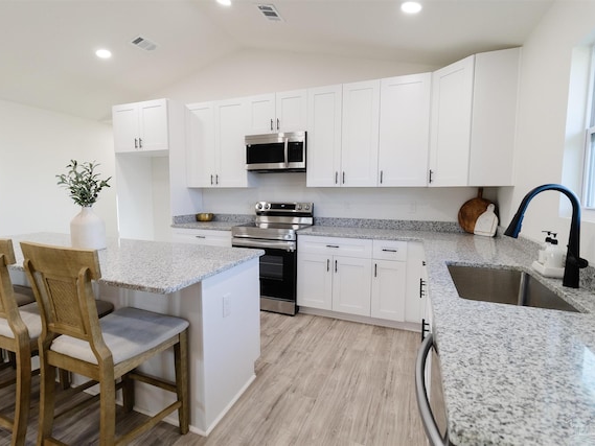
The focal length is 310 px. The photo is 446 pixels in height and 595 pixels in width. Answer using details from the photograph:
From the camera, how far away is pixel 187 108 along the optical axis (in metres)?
3.92

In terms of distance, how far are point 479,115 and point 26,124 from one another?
18.2 ft

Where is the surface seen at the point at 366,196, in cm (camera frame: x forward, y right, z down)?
(354, 79, -30)

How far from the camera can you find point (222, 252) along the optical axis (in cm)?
202

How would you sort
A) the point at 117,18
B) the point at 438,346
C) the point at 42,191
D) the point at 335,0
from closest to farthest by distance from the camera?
the point at 438,346
the point at 335,0
the point at 117,18
the point at 42,191

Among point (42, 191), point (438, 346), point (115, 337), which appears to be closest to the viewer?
point (438, 346)

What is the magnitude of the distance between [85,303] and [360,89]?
9.78ft

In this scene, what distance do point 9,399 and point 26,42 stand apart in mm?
3214

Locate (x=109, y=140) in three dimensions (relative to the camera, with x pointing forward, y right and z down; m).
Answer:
(5.35, -3.34, -1.46)

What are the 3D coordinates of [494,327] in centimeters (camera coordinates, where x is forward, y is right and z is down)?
(92, 58, 31)

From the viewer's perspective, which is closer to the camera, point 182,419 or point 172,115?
point 182,419

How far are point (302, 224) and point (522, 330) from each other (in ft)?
9.28

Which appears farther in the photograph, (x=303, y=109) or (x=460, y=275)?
(x=303, y=109)

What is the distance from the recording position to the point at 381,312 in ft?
9.84

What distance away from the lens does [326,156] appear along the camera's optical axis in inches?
132

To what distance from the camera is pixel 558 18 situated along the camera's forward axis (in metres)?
1.88

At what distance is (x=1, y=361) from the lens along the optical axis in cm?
222

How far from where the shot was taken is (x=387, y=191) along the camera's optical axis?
3.46 metres

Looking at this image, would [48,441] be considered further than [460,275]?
No

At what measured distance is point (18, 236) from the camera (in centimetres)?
259

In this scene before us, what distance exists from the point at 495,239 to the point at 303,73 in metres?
2.69

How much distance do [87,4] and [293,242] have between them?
9.42 ft

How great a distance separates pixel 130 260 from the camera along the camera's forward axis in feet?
5.79
